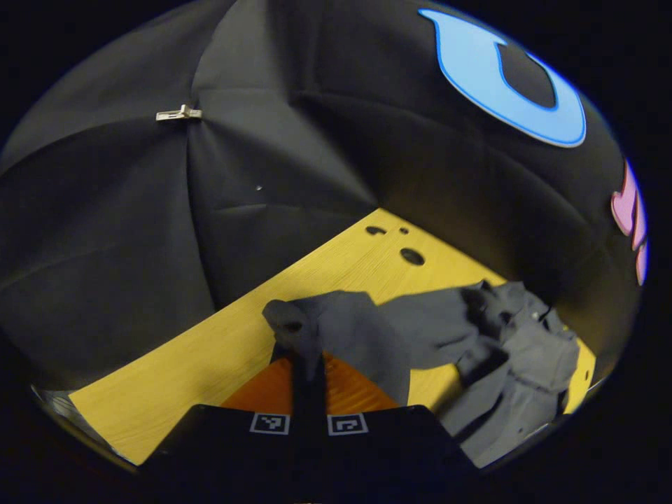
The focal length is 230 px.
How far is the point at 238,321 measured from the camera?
0.737 feet

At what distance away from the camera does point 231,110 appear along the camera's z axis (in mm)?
372

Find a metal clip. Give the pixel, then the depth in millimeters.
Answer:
(178,113), 304 millimeters

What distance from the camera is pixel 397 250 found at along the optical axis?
419mm

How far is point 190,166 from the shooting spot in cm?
40.2

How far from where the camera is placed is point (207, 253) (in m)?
0.533

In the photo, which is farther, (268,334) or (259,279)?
(259,279)

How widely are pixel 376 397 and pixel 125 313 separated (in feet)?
2.286

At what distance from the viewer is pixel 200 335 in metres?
0.196

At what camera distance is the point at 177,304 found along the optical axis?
0.530 m

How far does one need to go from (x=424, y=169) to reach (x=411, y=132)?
0.295ft

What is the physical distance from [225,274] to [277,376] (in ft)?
1.885

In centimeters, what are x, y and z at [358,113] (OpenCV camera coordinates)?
(5.6, -32.7, 38.2)

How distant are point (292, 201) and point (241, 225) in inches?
5.94

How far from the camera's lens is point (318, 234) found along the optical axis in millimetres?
626

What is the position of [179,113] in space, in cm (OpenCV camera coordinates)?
(-32.4, -35.3, 30.5)

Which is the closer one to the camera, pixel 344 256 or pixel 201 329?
pixel 201 329
